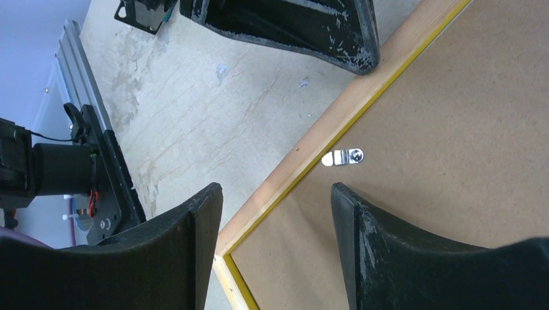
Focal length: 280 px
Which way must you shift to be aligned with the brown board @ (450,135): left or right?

Right

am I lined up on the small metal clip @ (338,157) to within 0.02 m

No

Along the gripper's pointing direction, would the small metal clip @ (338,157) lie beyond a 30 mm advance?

No

